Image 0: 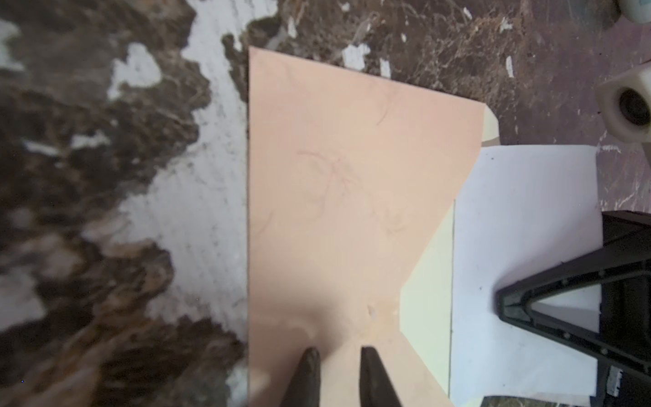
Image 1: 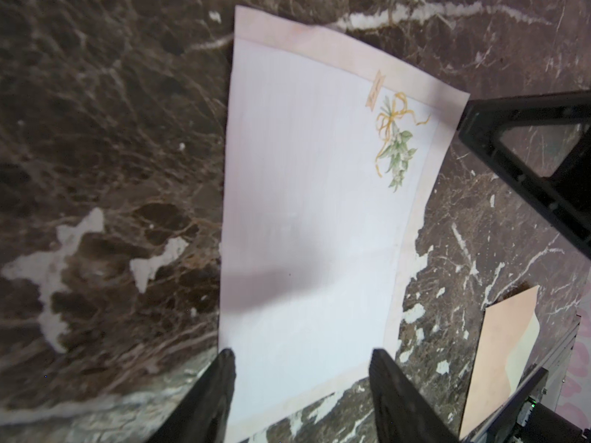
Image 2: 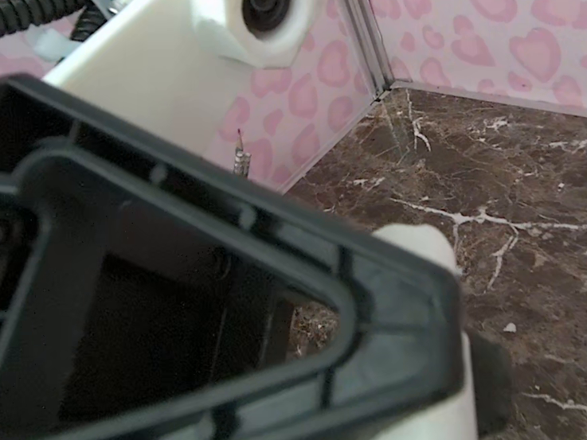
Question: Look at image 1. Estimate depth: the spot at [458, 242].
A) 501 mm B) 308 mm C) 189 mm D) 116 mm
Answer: C) 189 mm

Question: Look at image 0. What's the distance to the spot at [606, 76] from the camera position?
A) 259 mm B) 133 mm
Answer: A) 259 mm

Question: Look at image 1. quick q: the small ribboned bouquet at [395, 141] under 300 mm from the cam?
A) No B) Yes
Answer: B) Yes

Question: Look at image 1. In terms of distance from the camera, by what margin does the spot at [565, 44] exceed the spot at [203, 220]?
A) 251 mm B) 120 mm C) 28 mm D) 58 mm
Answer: B) 120 mm

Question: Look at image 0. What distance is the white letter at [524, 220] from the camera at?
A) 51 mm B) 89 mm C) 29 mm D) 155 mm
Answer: D) 155 mm

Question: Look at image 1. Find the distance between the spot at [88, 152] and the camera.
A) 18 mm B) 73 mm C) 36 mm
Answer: B) 73 mm

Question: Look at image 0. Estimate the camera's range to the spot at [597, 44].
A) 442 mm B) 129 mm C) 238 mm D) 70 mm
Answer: C) 238 mm

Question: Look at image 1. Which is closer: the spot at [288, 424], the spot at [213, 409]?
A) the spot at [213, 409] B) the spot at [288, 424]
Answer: A) the spot at [213, 409]

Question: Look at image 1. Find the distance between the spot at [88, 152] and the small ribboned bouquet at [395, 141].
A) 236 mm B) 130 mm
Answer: B) 130 mm

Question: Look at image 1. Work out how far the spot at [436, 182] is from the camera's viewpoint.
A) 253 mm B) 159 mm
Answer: B) 159 mm

